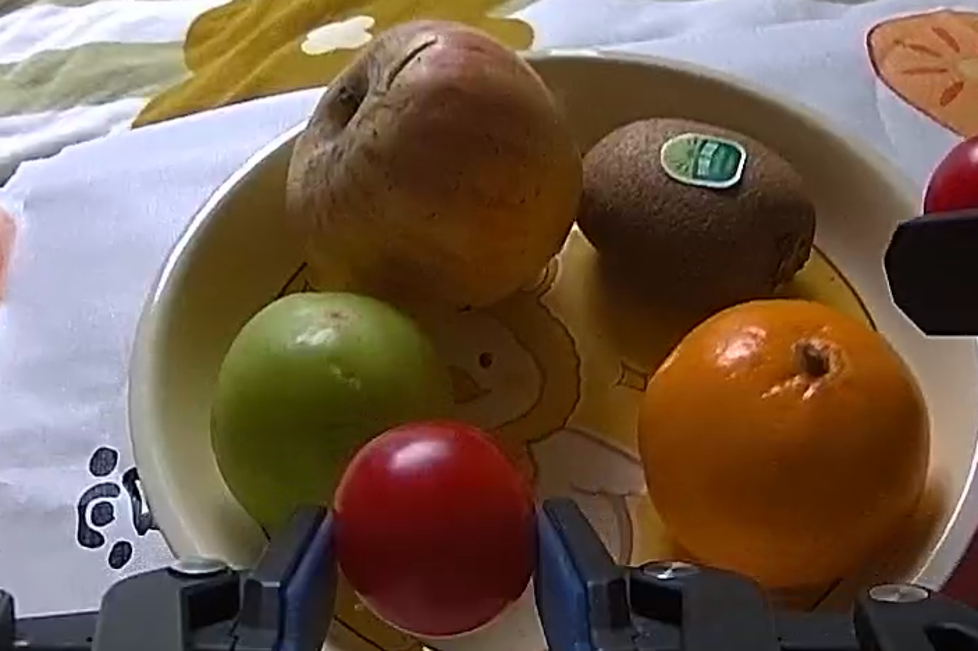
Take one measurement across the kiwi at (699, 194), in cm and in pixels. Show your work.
True span ≈ 4.5 cm
Opposite edges: (672, 303), (716, 127)
Span in pixels = sqrt((716 - 672)^2 + (303 - 127)^2) = 181 px
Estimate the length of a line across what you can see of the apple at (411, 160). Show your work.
True span ≈ 6.8 cm
Opposite edges: (300, 134), (579, 199)
Span in pixels = sqrt((579 - 300)^2 + (199 - 134)^2) = 286 px
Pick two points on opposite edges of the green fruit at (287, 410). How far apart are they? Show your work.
True span ≈ 4.9 cm
Opposite edges: (217, 463), (410, 320)
Span in pixels = sqrt((410 - 217)^2 + (463 - 320)^2) = 240 px
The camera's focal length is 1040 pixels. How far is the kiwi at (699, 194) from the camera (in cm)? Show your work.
Distance from the camera = focal length * true span / span in pixels = 1040 * 4.5 / 181 = 25.9 cm
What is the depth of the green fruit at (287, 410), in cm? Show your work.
Distance from the camera = focal length * true span / span in pixels = 1040 * 4.9 / 240 = 21.2 cm
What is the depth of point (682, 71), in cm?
28.1
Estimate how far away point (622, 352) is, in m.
0.254
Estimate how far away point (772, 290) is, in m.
0.242
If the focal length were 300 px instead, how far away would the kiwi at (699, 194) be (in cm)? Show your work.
Distance from the camera = focal length * true span / span in pixels = 300 * 4.5 / 181 = 7.5 cm
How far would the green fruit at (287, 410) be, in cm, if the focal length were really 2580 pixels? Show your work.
Distance from the camera = focal length * true span / span in pixels = 2580 * 4.9 / 240 = 52.7 cm
